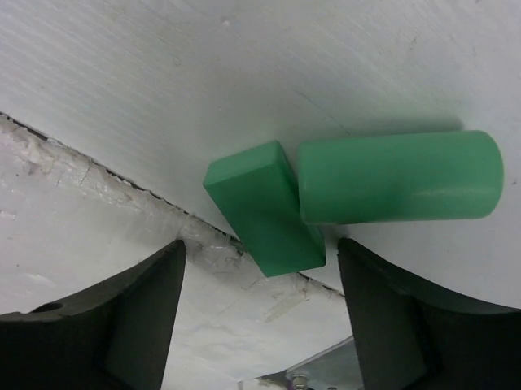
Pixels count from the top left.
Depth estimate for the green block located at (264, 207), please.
11.8 centimetres
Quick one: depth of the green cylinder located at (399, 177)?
9.8 centimetres
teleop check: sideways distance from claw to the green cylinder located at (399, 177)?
right 4.2 centimetres
